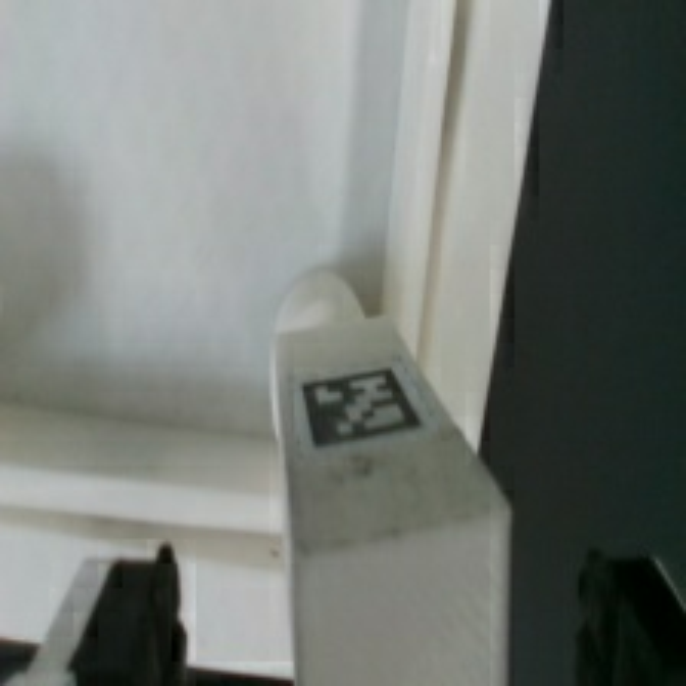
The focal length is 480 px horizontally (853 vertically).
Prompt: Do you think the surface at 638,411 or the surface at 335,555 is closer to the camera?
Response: The surface at 335,555

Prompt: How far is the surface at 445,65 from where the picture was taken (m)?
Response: Approximately 0.135 meters

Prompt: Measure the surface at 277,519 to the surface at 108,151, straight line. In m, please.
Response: Approximately 0.080 meters

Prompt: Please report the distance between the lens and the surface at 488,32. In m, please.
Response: Approximately 0.132 meters

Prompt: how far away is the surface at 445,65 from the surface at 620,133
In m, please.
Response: Approximately 0.081 meters

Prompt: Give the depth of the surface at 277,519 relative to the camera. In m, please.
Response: Approximately 0.142 meters

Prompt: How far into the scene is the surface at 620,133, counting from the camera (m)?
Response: Approximately 0.174 meters

